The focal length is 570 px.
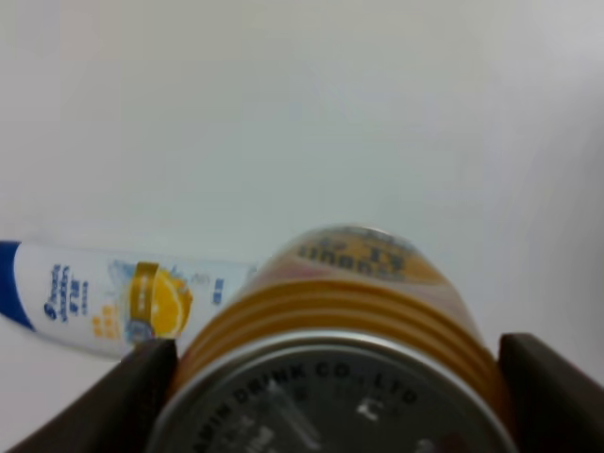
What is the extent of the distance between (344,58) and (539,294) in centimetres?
15.7

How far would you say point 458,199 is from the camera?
0.961 ft

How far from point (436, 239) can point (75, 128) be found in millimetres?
222

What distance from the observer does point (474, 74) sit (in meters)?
0.294

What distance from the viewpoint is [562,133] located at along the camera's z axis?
0.282 meters

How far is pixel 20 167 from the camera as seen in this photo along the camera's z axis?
35.7 cm

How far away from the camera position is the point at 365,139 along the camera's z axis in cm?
30.6

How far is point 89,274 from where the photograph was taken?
0.319m

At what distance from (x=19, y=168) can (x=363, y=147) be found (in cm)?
21.3

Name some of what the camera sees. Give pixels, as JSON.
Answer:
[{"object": "can", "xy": [330, 312]}]

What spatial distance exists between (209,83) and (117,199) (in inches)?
3.41

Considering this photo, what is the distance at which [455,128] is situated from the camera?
0.295 m

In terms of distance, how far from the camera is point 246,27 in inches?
12.84

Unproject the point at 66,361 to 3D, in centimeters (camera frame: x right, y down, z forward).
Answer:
(-13.6, 8.1, 33.7)

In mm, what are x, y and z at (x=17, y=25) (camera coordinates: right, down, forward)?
(-179, -125, 366)
